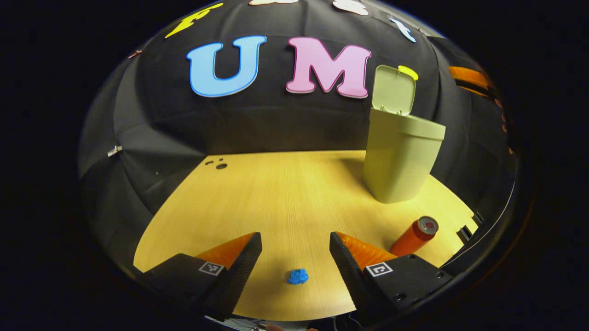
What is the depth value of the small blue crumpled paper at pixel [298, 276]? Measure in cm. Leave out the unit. 19.0
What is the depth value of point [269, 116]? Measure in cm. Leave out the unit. 56.5
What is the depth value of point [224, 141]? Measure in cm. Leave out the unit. 62.3
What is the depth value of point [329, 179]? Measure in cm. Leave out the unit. 50.8
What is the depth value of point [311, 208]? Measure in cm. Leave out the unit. 37.4
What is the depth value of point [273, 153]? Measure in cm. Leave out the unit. 69.9
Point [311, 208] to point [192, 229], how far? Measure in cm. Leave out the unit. 32.2
